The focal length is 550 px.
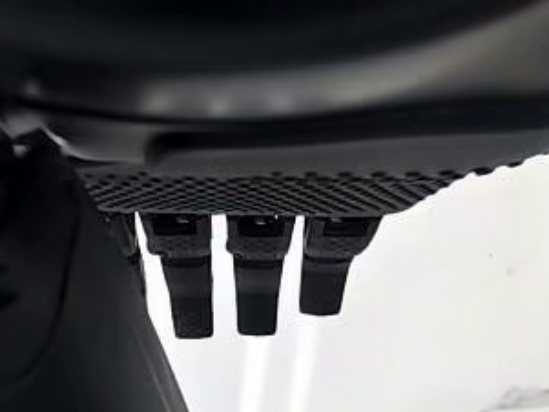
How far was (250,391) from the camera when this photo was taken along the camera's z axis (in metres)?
0.566

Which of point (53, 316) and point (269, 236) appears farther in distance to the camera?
point (269, 236)

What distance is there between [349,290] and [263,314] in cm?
41.0

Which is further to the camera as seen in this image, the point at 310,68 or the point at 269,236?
the point at 269,236

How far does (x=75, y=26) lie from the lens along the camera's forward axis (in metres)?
0.052

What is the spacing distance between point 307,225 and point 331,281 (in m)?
0.032

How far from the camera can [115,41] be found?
0.177 ft

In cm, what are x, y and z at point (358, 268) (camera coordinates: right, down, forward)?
(8.7, 6.7, 57.0)

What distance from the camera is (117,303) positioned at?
0.059 m

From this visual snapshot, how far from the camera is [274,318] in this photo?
17.0cm

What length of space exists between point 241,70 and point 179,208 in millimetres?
46

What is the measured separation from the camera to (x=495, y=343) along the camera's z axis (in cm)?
50.3

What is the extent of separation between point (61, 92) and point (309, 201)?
0.048 metres

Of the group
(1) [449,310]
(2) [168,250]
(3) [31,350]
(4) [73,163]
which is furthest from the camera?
(1) [449,310]

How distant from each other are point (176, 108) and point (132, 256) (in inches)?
2.78

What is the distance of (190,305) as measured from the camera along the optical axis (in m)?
0.155

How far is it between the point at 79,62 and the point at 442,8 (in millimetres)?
36

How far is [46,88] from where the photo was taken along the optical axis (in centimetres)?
5.6

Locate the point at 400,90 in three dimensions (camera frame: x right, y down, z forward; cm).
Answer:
(1.4, -1.2, 6.4)

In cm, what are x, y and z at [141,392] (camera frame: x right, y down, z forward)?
(-1.5, 2.1, 6.0)

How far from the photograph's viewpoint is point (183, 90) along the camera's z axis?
6.0 cm

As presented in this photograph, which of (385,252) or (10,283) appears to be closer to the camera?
(10,283)

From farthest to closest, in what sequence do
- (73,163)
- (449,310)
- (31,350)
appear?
(449,310)
(73,163)
(31,350)
